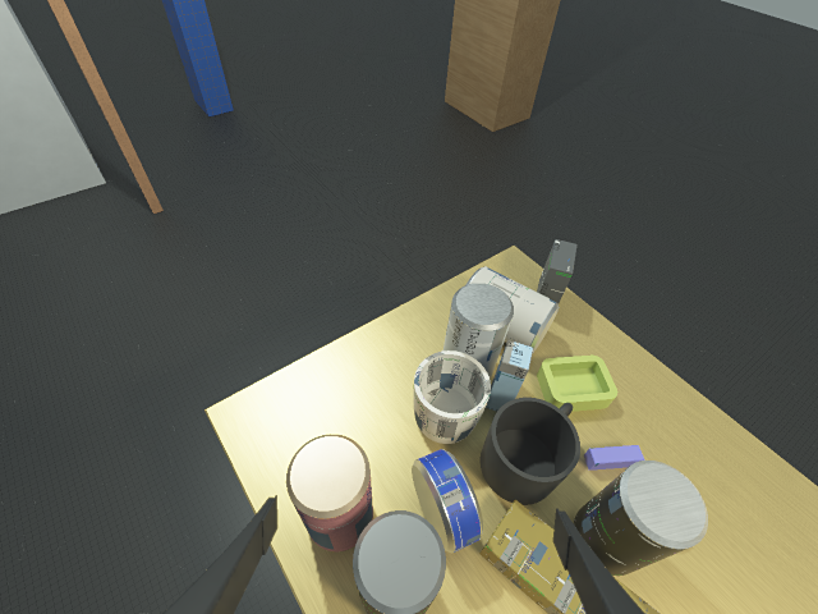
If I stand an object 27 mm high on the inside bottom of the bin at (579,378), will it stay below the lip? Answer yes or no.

No

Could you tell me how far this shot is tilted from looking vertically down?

Approx. 40 degrees

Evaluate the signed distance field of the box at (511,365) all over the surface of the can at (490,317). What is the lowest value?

Approx. 7 mm

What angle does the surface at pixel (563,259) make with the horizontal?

Approx. 0 degrees

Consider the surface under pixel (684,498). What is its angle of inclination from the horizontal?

Approx. 0 degrees

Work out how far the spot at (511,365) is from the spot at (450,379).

Approx. 95 mm

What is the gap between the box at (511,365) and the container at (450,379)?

Approx. 9 mm

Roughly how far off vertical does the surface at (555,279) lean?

Approx. 0 degrees

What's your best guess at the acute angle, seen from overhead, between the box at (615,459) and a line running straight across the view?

Approx. 5 degrees

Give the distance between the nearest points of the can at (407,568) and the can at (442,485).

Approx. 16 mm

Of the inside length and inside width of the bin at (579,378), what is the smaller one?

Approx. 43 mm

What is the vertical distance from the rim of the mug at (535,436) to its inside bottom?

Approx. 65 mm

